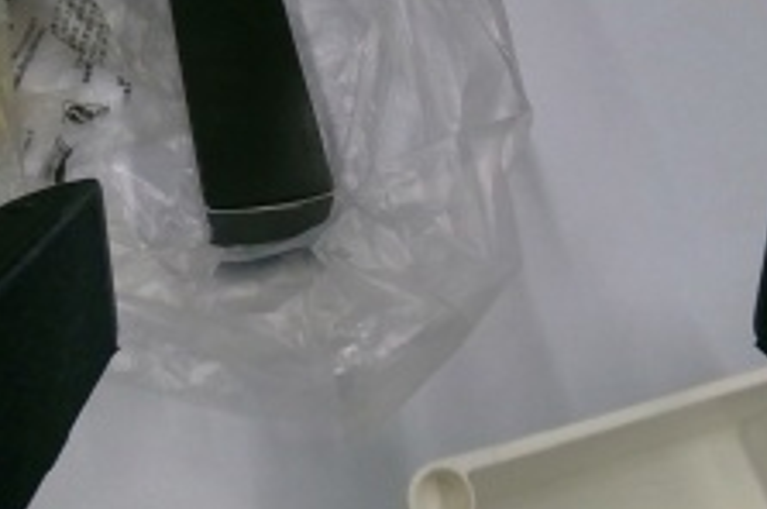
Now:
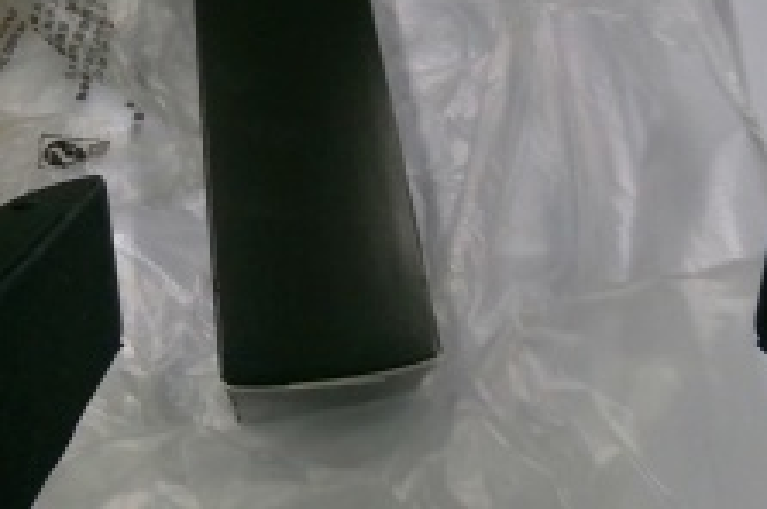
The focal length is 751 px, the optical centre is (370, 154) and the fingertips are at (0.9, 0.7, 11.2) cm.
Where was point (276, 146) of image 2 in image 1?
[230, 81]
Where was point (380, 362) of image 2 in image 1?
[300, 194]
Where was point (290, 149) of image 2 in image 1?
[239, 83]
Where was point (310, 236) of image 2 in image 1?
[254, 129]
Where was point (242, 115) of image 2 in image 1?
[212, 67]
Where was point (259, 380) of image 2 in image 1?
[230, 206]
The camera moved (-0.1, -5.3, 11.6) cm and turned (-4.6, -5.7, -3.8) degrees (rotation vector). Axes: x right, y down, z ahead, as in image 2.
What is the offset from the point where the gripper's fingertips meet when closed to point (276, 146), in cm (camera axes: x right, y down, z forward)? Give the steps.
Match in image 1: (230, 81)
Lens distortion: small
Without the rotation = (230, 81) rotated by (4.6, 5.7, 3.8) degrees = (312, 14)
Parallax in y = 14 - 146 = -132 px
Pixels from centre = 14 - 154 = -140 px
Depth = (focal length * move down - pixels from centre * move ahead) / parallax = (751 * (-5.3) - (-140) * 11.6) / (-132) = (-3980.3 - (-1624)) / (-132) = -2356.3 / (-132) = 17.9 cm
Right of the camera = (x - centre x) * depth / focal length = (276 - 370) * 17.9 / 751 = -2.2 cm
Down from the camera = (y - centre y) * depth / focal length = (146 - 154) * 17.9 / 751 = -0.2 cm
From the fingertips = (right, down, depth) - fingertips = (-2.2, -0.2, 17.9) - (0.9, 0.7, 11.2) = (-3.1, -0.9, 6.7) cm
Between the fingers? no
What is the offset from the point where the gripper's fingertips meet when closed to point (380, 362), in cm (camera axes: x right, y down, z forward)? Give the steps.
Match in image 1: (300, 194)
Lens distortion: small
Without the rotation = (300, 194) rotated by (4.6, 5.7, 3.8) degrees = (374, 131)
Parallax in y = 131 - 362 = -231 px
Pixels from centre = 131 - 154 = -23 px
Depth = (focal length * move down - pixels from centre * move ahead) / parallax = (751 * (-5.3) - (-23) * 11.6) / (-231) = (-3980.3 - (-266.8)) / (-231) = -3713.5 / (-231) = 16.1 cm
Right of the camera = (x - centre x) * depth / focal length = (380 - 370) * 16.1 / 751 = 0.2 cm
Down from the camera = (y - centre y) * depth / focal length = (362 - 154) * 16.1 / 751 = 4.5 cm
From the fingertips = (right, down, depth) - fingertips = (0.2, 4.5, 16.1) - (0.9, 0.7, 11.2) = (-0.7, 3.8, 4.9) cm
Between the fingers? no
